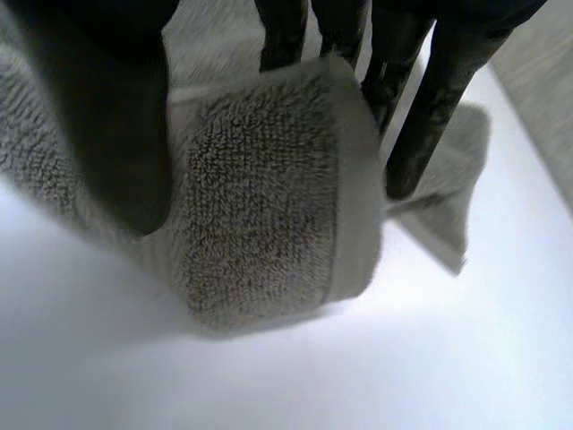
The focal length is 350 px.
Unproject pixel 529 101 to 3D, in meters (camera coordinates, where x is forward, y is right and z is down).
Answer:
(0.564, 0.398, -0.178)

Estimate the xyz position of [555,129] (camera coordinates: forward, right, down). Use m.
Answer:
(0.537, 0.419, -0.127)

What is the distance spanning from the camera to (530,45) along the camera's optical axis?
562 millimetres

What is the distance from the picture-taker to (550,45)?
0.541 metres

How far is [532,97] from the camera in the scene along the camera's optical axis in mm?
561

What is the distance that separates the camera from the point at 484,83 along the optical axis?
545 millimetres

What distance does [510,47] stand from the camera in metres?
0.584

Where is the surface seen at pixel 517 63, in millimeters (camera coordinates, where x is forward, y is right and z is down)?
(576, 387, -246)

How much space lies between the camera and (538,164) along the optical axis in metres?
0.495

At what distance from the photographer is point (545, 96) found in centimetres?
54.6

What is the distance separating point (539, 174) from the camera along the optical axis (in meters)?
0.479

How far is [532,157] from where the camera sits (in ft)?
1.618
